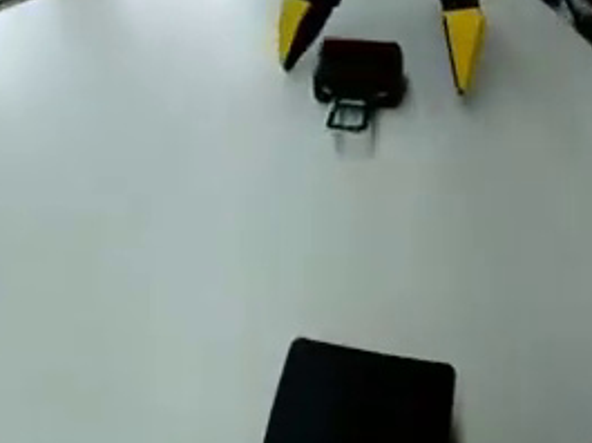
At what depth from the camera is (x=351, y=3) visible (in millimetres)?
386

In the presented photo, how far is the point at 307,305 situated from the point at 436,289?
0.052 m

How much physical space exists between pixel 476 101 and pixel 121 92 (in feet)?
0.775

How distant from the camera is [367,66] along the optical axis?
0.849 feet

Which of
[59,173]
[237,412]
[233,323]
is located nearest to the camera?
[237,412]

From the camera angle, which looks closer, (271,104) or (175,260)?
(175,260)

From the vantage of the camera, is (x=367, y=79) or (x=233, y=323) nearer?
(x=233, y=323)

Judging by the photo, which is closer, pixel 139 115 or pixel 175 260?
pixel 175 260

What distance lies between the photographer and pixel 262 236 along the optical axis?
8.11 inches

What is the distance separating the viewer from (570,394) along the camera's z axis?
0.469ft

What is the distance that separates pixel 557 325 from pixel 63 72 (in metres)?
0.399

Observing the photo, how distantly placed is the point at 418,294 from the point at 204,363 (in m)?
0.086

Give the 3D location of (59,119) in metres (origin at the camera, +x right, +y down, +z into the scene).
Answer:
(-0.167, -0.078, 0.303)

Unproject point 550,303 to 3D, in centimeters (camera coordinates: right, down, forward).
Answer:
(10.4, 3.0, 17.0)

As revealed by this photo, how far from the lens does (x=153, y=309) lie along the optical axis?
184mm

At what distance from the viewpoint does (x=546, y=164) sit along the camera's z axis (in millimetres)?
226

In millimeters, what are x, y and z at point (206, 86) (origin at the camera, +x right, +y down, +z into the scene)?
(-58, -91, 303)

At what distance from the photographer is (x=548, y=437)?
13.4cm

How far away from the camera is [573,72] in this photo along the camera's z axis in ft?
0.968

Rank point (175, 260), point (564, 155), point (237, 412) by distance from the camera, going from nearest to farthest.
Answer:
point (237, 412), point (175, 260), point (564, 155)

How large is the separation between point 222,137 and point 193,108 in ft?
0.136

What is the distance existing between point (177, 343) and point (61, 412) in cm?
5.5

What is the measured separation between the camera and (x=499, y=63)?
30.1 centimetres
